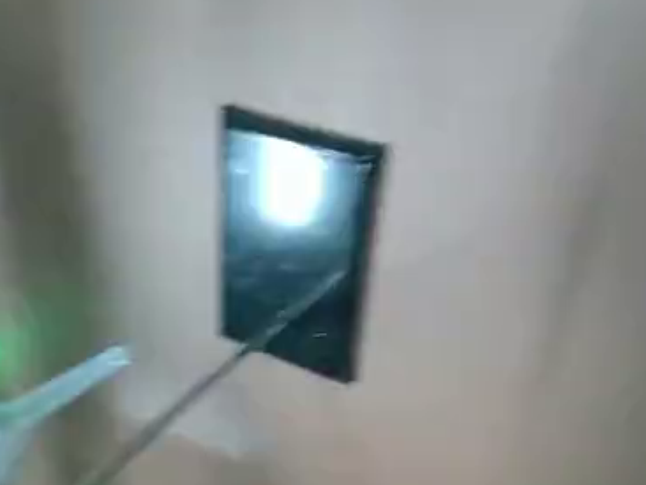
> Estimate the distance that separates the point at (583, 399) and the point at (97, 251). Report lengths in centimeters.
approximately 45.7 centimeters
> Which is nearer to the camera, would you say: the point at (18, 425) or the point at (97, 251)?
the point at (18, 425)
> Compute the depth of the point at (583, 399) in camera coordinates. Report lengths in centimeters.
approximately 48.0 centimeters
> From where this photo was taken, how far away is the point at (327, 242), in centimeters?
approximately 51.6 centimeters
